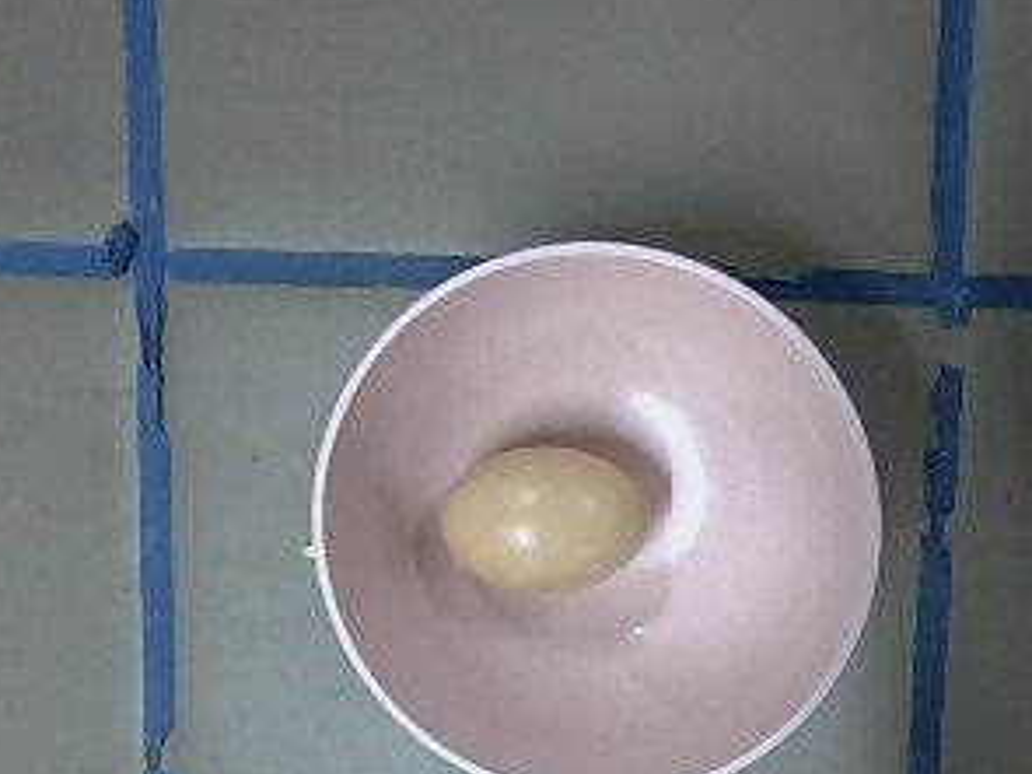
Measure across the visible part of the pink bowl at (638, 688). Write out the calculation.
Real size ≈ 14.8 cm
Opposite edges: (316, 521), (879, 521)
Apparent size = 879 − 316 = 563 px
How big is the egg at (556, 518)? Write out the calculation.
Real size ≈ 6.0 cm
Opposite edges: (442, 518), (652, 518)
Apparent size = 652 − 442 = 210 px
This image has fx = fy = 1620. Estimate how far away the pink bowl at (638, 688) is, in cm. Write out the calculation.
Distance = focal length × real size ÷ apparent size = 1620 × 14.8 ÷ 563 = 42.6 cm
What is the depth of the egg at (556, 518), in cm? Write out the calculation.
Distance = focal length × real size ÷ apparent size = 1620 × 6.0 ÷ 210 = 46.3 cm
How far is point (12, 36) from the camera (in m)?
0.47
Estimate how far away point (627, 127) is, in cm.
47.2
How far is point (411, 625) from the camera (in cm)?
45.4
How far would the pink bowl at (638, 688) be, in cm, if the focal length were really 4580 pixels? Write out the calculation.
Distance = focal length × real size ÷ apparent size = 4580 × 14.8 ÷ 563 = 120.4 cm
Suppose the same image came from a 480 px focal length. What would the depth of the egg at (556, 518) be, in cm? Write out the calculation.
Distance = focal length × real size ÷ apparent size = 480 × 6.0 ÷ 210 = 13.7 cm
